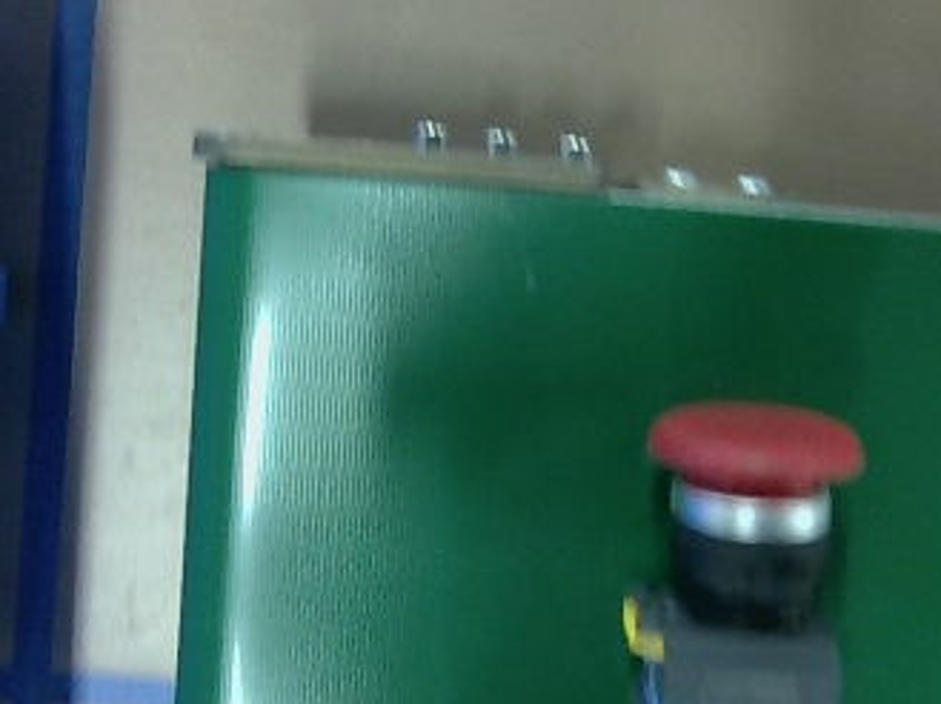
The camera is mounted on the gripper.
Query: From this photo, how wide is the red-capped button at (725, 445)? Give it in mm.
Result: About 18 mm, judging by the image.
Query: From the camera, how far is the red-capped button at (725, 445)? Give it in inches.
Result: Depth: 10.1 in.
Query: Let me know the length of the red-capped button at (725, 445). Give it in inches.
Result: It's about 1.6 in long.
